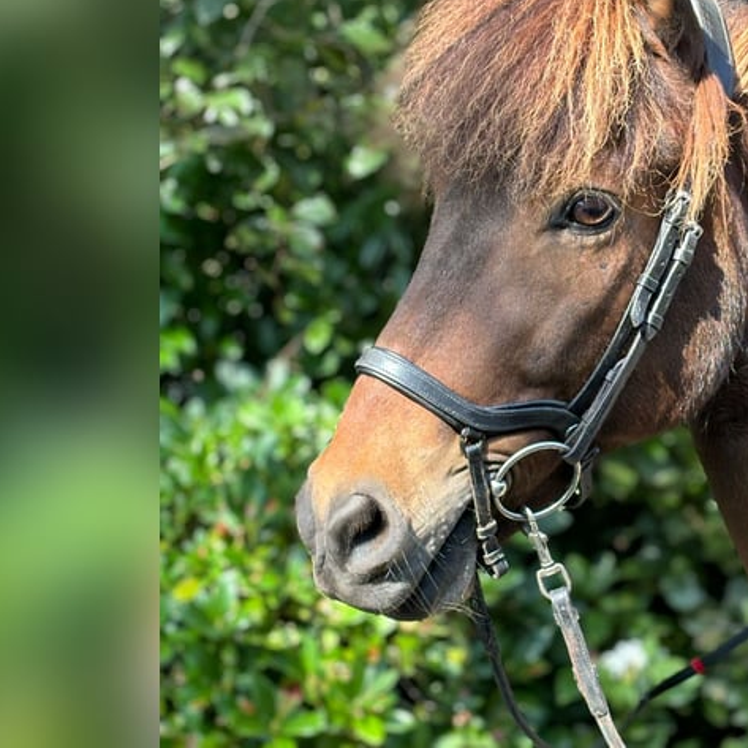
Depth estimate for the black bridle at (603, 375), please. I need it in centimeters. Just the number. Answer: 127.5
